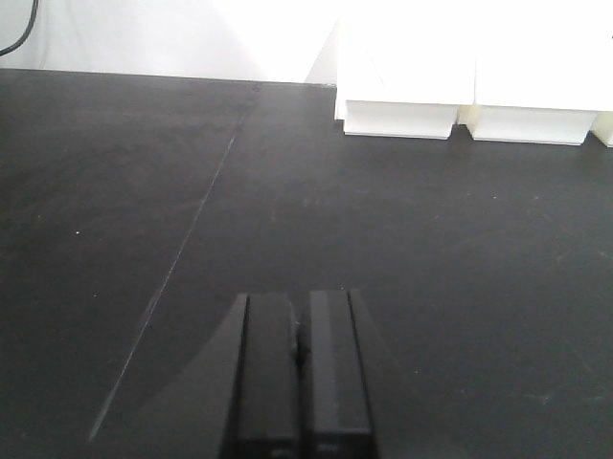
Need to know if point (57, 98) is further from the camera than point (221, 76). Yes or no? no
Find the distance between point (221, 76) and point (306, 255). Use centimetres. 48.8
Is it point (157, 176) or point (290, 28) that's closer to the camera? point (157, 176)
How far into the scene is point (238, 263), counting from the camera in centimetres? 37.3
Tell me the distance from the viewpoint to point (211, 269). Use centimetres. 36.7
